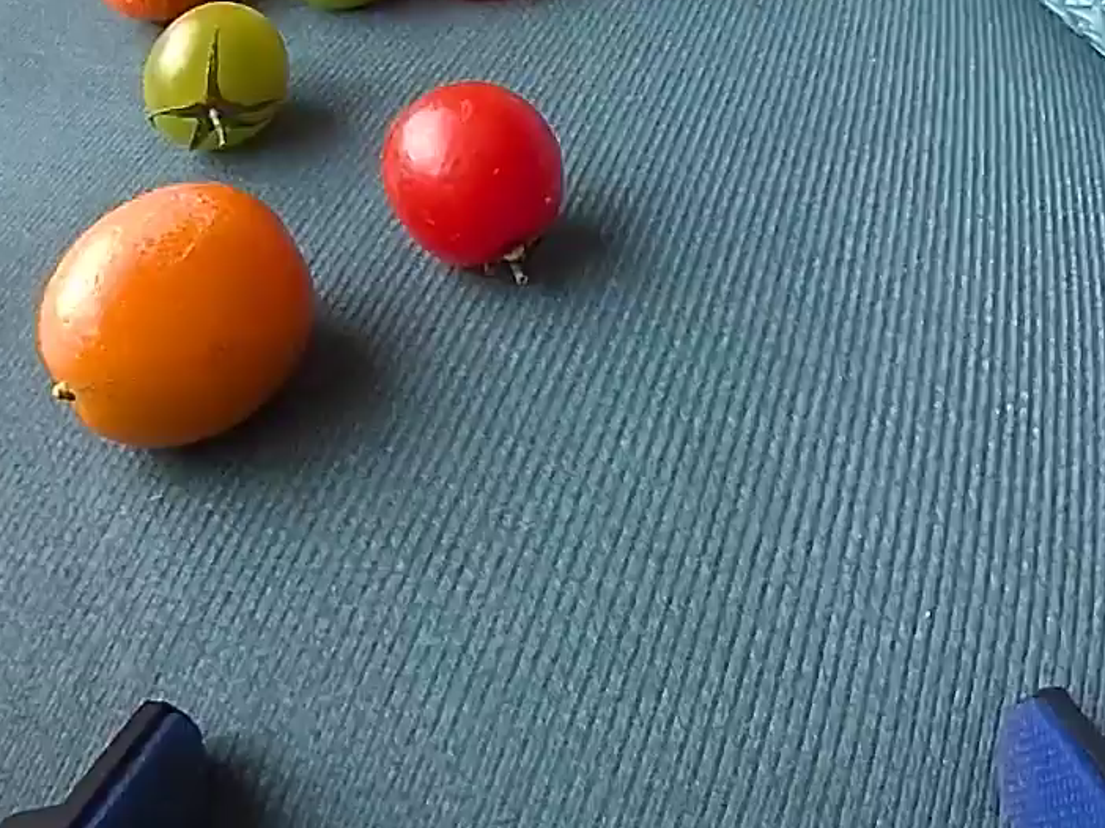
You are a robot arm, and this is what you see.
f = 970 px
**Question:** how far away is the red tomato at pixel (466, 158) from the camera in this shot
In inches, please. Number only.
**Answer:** 5.5

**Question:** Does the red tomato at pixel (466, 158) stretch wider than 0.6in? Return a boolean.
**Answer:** True

